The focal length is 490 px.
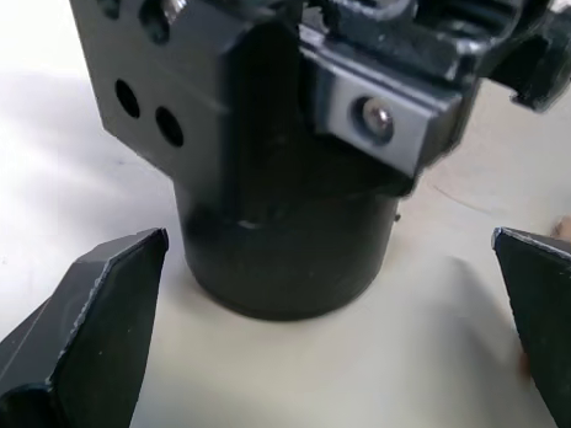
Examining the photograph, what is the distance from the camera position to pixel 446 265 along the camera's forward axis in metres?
0.117

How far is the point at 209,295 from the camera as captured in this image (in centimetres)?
10.8

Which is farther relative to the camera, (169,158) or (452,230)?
(452,230)

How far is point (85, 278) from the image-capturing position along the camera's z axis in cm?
7.2

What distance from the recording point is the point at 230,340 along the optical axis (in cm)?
10.1

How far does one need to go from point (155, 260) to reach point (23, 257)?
0.041 metres

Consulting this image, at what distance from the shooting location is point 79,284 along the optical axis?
71 millimetres

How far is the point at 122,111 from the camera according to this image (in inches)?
2.90

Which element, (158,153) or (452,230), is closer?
(158,153)

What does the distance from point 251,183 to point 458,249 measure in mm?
74

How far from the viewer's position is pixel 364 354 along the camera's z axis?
10.0 centimetres

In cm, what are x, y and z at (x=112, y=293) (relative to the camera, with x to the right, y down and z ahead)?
(-2.6, 1.2, 7.2)

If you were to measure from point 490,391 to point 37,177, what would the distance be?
12.3cm

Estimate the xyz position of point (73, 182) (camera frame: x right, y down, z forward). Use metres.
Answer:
(-0.057, -0.009, 0.132)

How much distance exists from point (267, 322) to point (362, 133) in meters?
0.057

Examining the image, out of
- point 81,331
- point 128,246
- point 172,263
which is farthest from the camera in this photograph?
point 172,263

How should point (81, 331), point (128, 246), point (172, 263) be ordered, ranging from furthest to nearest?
point (172, 263)
point (128, 246)
point (81, 331)

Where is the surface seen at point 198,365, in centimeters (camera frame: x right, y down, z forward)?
(-1.7, 3.0, 9.7)

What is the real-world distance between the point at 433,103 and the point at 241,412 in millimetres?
66

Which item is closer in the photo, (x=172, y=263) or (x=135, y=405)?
(x=135, y=405)

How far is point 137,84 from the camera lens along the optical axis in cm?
6.8

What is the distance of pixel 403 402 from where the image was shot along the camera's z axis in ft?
0.304

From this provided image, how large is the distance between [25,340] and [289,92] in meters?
0.047
